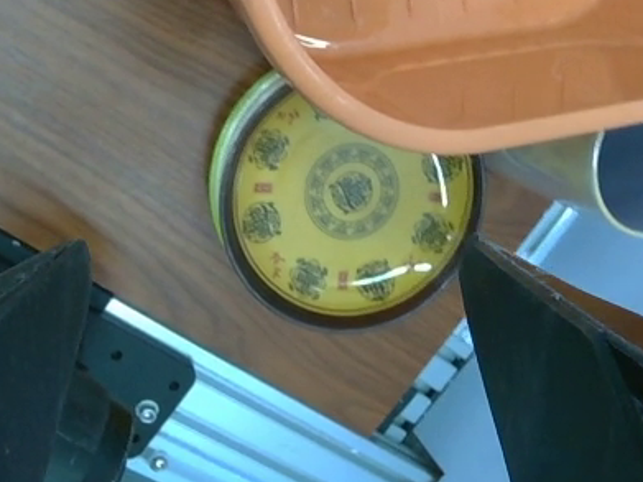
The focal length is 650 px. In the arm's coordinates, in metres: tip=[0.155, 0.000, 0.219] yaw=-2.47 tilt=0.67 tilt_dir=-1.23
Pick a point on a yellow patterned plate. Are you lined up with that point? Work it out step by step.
Yellow patterned plate: at (344, 196)
Spot straight below the gripper: (180, 109)
Error right in the picture ≈ 0.086 m
Error up in the picture ≈ -0.049 m
Picture right, in the arm's axes = (cos(yaw), sin(yaw)) = (cos(-2.47), sin(-2.47)) = (-0.783, -0.622)
Picture up, in the arm's axes = (-sin(yaw), cos(yaw)) = (0.622, -0.783)
Move = error right × picture right + error up × picture up = 0.086 × (-0.783, -0.622) + (-0.049) × (0.622, -0.783) = (-0.098, -0.015) m
New position = tip + move = (0.155, 0.000) + (-0.098, -0.015) = (0.057, -0.015) m
Length of the move = √((-0.098)² + (-0.015)²) = 0.099 m
Lined up (within 0.02 m)? 0.099 ≥ 0.02, so no
